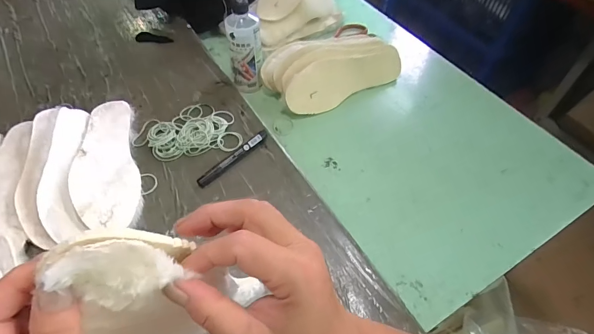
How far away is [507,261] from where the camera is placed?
522mm

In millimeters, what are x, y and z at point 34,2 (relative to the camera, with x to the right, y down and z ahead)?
(-664, -417, 881)

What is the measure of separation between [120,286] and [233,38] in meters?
0.559

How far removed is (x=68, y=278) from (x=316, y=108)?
583 millimetres

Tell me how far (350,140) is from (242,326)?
1.682ft

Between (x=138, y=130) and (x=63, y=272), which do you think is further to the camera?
(x=138, y=130)

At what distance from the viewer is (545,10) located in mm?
1153

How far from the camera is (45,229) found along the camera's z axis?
48.6 cm

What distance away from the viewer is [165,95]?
685 mm

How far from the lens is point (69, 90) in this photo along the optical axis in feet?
2.299

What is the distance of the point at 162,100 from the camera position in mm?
679

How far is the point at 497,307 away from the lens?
100.9 cm

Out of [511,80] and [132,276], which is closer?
[132,276]

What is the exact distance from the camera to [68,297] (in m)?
0.174

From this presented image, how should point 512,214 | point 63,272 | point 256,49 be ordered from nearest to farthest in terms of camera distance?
point 63,272
point 512,214
point 256,49

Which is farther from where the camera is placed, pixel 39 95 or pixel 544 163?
pixel 39 95

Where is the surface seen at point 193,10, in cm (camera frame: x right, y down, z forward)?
(-24.9, -37.6, 83.6)

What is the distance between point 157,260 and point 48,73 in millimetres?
745

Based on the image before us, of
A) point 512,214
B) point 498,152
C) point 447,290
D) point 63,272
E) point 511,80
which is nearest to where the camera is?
point 63,272

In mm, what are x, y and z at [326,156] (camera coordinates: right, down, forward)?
(56, -19, 652)

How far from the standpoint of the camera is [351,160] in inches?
25.32

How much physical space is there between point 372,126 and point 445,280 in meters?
0.316

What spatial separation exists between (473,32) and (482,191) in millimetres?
1087
